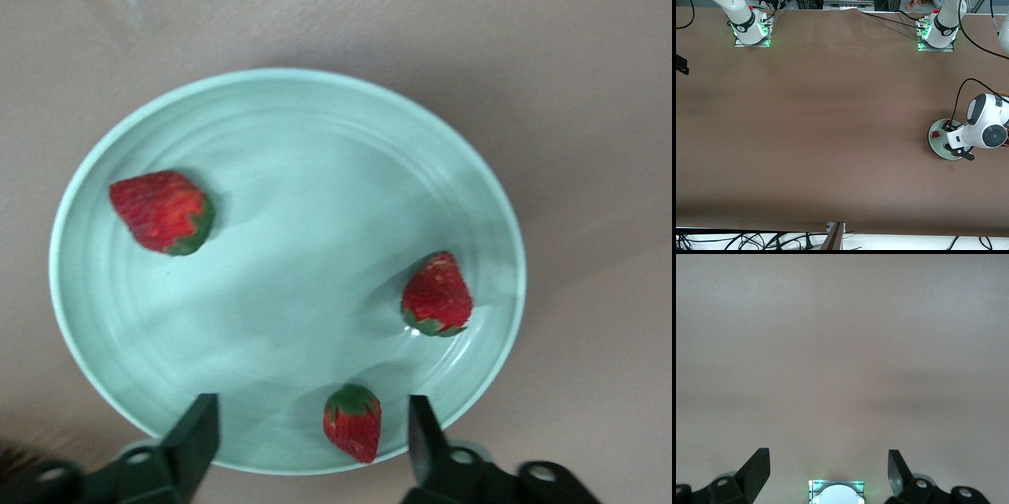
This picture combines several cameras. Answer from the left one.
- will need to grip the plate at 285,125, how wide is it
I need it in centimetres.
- 19.0 cm
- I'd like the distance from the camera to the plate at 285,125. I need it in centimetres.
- 15.8 cm
